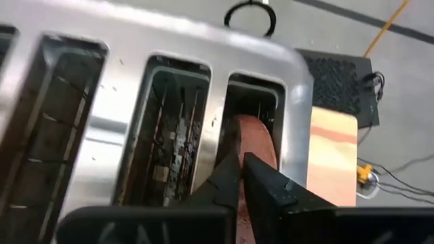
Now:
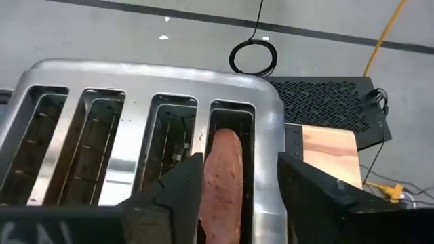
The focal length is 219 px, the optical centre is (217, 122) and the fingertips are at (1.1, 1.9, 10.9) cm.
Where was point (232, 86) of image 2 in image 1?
[259, 55]
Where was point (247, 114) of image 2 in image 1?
[270, 94]
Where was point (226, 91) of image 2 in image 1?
[251, 61]
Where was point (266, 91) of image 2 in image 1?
[299, 67]
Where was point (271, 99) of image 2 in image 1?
[304, 78]
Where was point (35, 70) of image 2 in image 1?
out of view
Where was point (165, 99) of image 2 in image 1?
[165, 63]
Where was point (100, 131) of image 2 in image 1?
[70, 95]
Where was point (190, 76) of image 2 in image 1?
[201, 33]
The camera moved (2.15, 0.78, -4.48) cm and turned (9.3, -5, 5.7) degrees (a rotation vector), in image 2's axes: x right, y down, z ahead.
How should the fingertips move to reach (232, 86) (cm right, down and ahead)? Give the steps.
Same point in image 1: (259, 55)
Lens distortion: small
Corrected for the turn = (259, 55) rotated by (-9.3, 5, -5.7) degrees = (272, 87)
Disparity in x = 272 - 232 = 40 px
Pixels from centre = 272 - 217 = 55 px
Depth = (focal length * move right - pixels from centre * move ahead) / disparity = (219 * 2.15 - 55 * (-4.48)) / 40 = (470.85 - (-246.4)) / 40 = 717.25 / 40 = 17.9 cm
Right of the camera = (x - centre x) * depth / focal length = (232 - 217) * 17.9 / 219 = 1.2 cm
Down from the camera = (y - centre y) * depth / focal length = (86 - 122) * 17.9 / 219 = -2.9 cm
Offset = (right, down, depth) - fingertips = (1.2, -2.9, 17.9) - (1.1, 1.9, 10.9) = (0.1, -4.8, 7.0) cm
Between the fingers? no
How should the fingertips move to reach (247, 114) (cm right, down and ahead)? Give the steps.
Same point in image 1: (270, 94)
Lens distortion: small
Corrected for the turn = (270, 94) rotated by (-9.3, 5, -5.7) degrees = (289, 123)
Disparity in x = 289 - 247 = 42 px
Pixels from centre = 289 - 217 = 72 px
Depth = (focal length * move right - pixels from centre * move ahead) / disparity = (219 * 2.15 - 72 * (-4.48)) / 42 = (470.85 - (-322.56)) / 42 = 793.41 / 42 = 18.9 cm
Right of the camera = (x - centre x) * depth / focal length = (247 - 217) * 18.9 / 219 = 2.6 cm
Down from the camera = (y - centre y) * depth / focal length = (114 - 122) * 18.9 / 219 = -0.7 cm
Offset = (right, down, depth) - fingertips = (2.6, -0.7, 18.9) - (1.1, 1.9, 10.9) = (1.5, -2.6, 8.0) cm
Between the fingers? no
